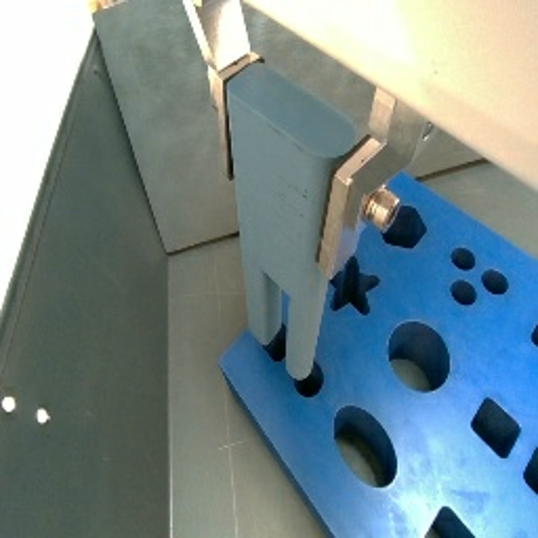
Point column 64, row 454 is 0.093 m above the work surface.
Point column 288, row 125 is 0.216 m above the work surface.
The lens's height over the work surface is 0.283 m.
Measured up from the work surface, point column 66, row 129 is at 0.142 m.
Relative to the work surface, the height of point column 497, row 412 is 0.043 m.
